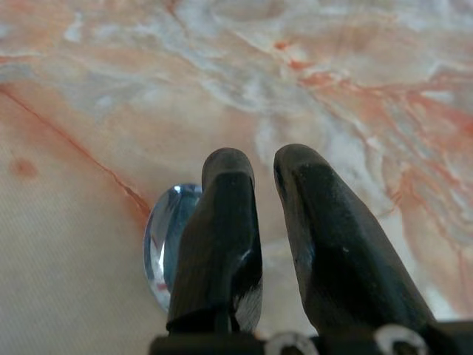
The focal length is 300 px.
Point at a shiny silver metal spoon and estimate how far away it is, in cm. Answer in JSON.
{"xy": [173, 210], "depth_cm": 13.3}
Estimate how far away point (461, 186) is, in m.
0.193
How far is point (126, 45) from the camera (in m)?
0.213
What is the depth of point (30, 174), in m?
0.149
